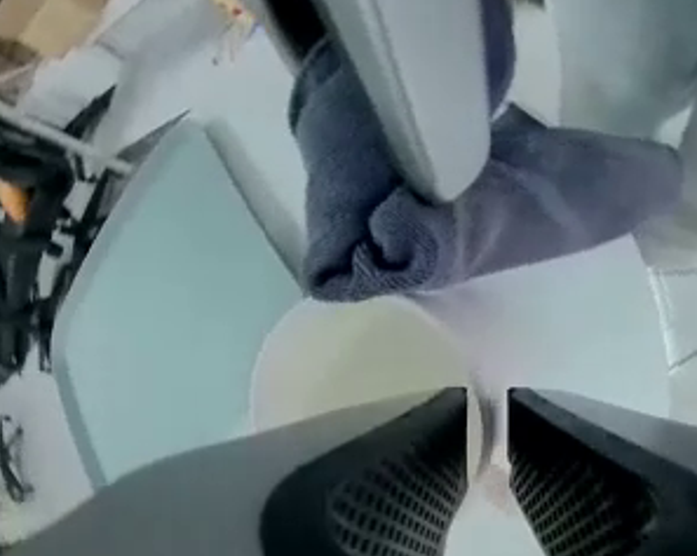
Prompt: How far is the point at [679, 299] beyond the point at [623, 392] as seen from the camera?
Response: Relative to the camera, the point at [679, 299] is deeper than the point at [623, 392] by 46.0 cm.

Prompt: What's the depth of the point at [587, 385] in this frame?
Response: The image puts the point at [587, 385] at a depth of 14.0 cm.

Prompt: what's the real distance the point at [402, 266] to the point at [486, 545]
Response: Going straight from the point at [402, 266] to the point at [486, 545] covers 16.4 cm.

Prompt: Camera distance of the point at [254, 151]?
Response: The estimated depth of the point at [254, 151] from the camera is 26.6 cm.

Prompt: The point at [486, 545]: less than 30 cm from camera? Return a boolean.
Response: true

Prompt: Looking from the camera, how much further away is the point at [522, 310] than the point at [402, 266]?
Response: Relative to the point at [402, 266], the point at [522, 310] is further back by 5.9 cm.

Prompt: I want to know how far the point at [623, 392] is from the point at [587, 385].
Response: The 3D distance between the point at [623, 392] and the point at [587, 385] comes to 1.8 cm.

